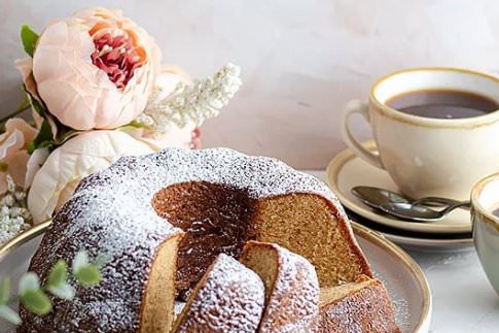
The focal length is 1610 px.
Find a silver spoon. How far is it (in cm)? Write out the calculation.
Pixel: (394, 197)
Opposite edges: (352, 192), (457, 202)
Apparent span = √((457 − 352)² + (202 − 192)²) = 105 px
Actual span ≈ 7.6 cm
Distance from the camera = focal length × actual span ÷ apparent span = 1610 × 7.6 ÷ 105 = 116.5 cm
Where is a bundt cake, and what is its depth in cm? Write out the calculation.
Pixel: (171, 251)
Opposite edges: (20, 328), (316, 179)
Apparent span = √((316 − 20)² + (328 − 179)²) = 331 px
Actual span ≈ 20.8 cm
Distance from the camera = focal length × actual span ÷ apparent span = 1610 × 20.8 ÷ 331 = 101.2 cm
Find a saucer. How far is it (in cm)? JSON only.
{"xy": [373, 175], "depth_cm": 121.3}
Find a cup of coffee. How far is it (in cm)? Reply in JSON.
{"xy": [436, 129], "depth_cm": 112.3}
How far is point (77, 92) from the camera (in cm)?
109.4
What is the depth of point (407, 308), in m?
1.030
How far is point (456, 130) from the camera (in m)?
1.124
